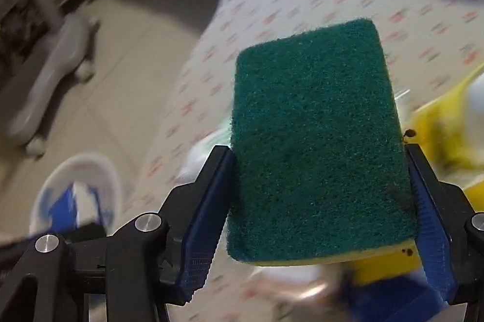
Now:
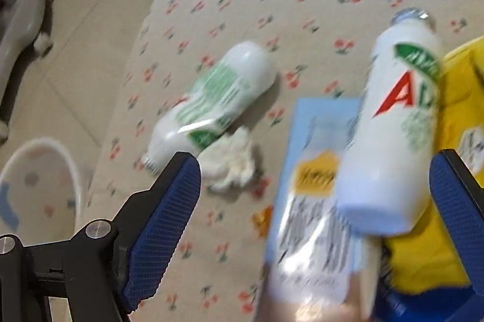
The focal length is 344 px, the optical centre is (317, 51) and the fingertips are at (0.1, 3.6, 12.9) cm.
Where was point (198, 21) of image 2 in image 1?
[230, 69]
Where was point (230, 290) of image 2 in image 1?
[235, 280]
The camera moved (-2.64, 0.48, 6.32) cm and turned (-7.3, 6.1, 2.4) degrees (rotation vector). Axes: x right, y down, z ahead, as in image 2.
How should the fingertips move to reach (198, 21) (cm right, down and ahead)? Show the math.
Same point in image 1: (230, 69)
Lens distortion: small
Without the rotation = (230, 69) rotated by (7.3, -6.1, -2.4) degrees = (190, 29)
Parallax in x = 190 - 198 = -8 px, too small to triangulate
Depth ≈ 30.2 cm
Right of the camera ≈ -10.9 cm
Down from the camera ≈ -2.8 cm
Offset = (right, down, depth) - fingertips = (-10.9, -2.8, 30.2) - (0.1, 3.6, 12.9) = (-11.0, -6.4, 17.3) cm
Between the fingers? no
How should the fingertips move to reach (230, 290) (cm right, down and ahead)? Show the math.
Same point in image 1: (235, 280)
Lens distortion: large, but it has little effect on this depth
Without the rotation = (235, 280) rotated by (7.3, -6.1, -2.4) degrees = (211, 231)
Parallax in y = 231 - 290 = -59 px
Pixels from centre = 231 - 51 = 180 px
Depth = (focal length · move down - pixels from centre · move ahead) / parallax = (344 · 0.48 - 180 · 6.32) / (-59) = (165.12 - 1137.6) / (-59) = -972.48 / (-59) = 16.5 cm
Right of the camera ≈ -5.2 cm
Down from the camera ≈ 14.4 cm
Offset = (right, down, depth) - fingertips = (-5.2, 14.4, 16.5) - (0.1, 3.6, 12.9) = (-5.3, 10.8, 3.6) cm
Between the fingers? no
